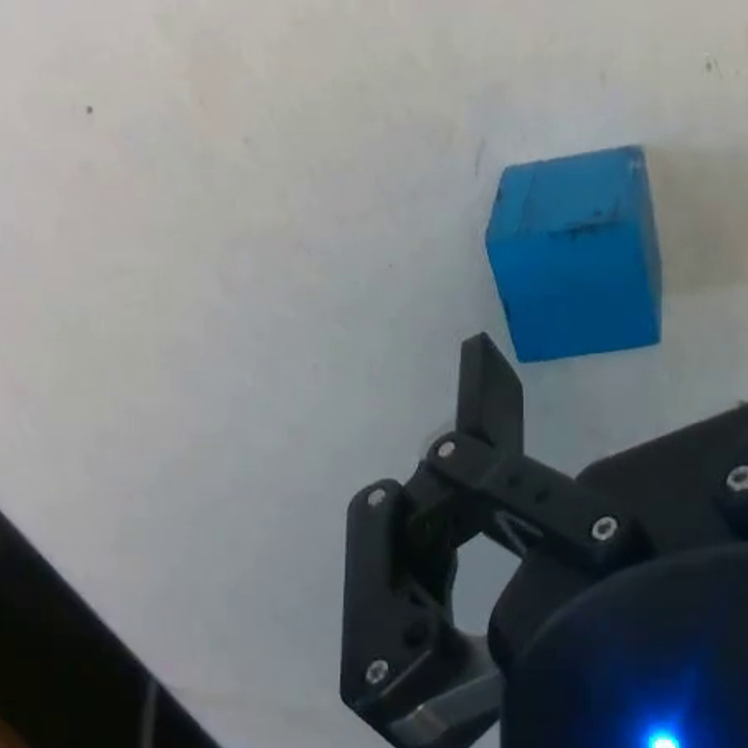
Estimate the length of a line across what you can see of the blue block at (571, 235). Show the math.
Actual size ≈ 6.8 cm
Endpoints: (560, 157), (588, 353)
Size in the image = sqrt((588 - 560)^2 + (353 - 157)^2) = 198 px
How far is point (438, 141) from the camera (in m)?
0.35
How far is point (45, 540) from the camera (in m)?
0.51
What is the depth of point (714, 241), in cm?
35.9
